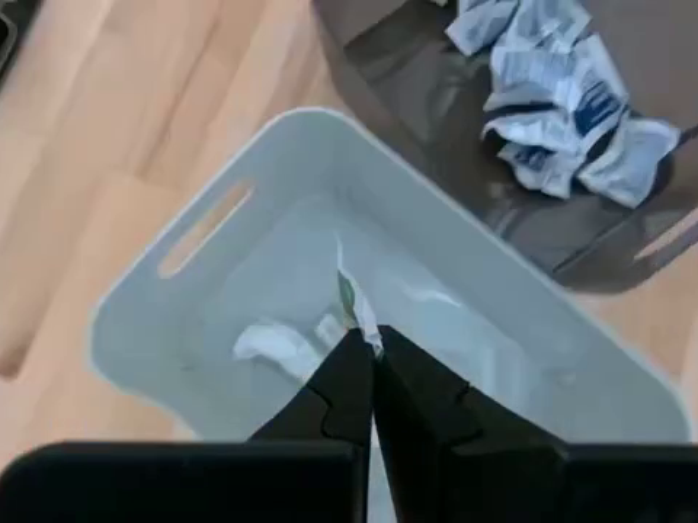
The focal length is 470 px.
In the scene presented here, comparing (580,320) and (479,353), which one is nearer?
(580,320)

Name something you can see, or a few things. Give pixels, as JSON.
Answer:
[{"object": "light grey tray", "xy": [189, 247]}]

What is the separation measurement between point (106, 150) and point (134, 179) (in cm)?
2.6

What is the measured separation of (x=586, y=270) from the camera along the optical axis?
25.6 centimetres

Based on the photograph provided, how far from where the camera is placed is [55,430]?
246 millimetres

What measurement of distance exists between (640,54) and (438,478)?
30.0cm

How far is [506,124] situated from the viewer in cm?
24.2

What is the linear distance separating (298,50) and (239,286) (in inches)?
5.75

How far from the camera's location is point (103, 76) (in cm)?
28.0

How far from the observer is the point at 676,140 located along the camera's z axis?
0.254 m

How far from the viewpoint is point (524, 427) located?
0.208 ft

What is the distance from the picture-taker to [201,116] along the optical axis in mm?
276

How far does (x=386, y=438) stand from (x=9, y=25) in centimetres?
32.8

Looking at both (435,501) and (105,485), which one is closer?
(105,485)

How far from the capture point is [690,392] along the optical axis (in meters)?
0.247

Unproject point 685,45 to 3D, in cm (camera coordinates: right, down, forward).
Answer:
(18.9, -12.1, 27.6)

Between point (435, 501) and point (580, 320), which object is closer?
point (435, 501)

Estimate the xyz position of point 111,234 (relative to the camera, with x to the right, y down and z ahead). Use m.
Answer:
(-0.138, -0.016, 0.265)
